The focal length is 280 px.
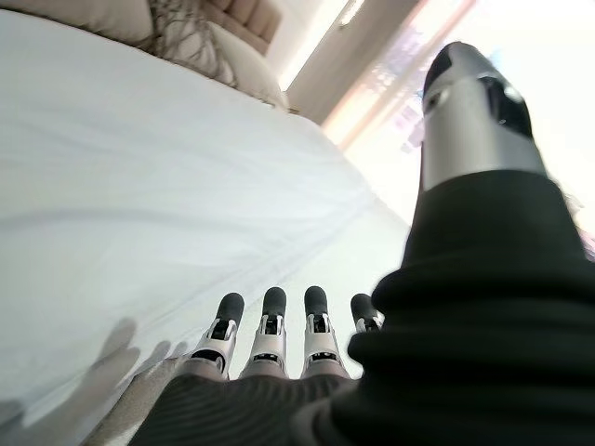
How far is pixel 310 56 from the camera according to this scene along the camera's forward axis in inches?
87.07

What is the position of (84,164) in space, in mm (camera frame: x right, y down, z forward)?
(-243, -74, 329)

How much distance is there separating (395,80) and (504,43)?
2.416 ft

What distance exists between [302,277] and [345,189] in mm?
604

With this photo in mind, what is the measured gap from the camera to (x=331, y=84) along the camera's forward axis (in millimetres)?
2468

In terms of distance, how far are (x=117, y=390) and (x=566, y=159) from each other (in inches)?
112.70

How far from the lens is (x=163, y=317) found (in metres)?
0.269

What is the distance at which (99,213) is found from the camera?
11.81 inches

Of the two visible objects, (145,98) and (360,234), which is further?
(360,234)

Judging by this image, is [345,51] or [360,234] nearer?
[360,234]

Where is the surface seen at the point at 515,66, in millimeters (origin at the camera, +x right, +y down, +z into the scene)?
(1569, -1165, 2058)

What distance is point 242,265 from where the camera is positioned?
0.367 meters

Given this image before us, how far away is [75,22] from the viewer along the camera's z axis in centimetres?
68.0

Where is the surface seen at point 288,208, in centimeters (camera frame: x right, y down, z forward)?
(-1.1, -4.0, 56.1)

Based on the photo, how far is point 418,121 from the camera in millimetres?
2419

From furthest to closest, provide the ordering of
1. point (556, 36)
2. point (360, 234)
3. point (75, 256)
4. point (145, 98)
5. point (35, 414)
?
1. point (556, 36)
2. point (360, 234)
3. point (145, 98)
4. point (75, 256)
5. point (35, 414)

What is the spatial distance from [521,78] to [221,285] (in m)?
2.682

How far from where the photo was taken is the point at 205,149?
1.621ft

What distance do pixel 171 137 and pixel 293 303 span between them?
320 millimetres

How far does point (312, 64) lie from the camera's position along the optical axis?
7.493ft

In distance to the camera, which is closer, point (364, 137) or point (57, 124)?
point (57, 124)

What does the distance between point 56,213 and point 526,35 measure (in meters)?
2.827

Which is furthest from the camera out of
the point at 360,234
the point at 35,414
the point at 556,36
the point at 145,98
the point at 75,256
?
the point at 556,36
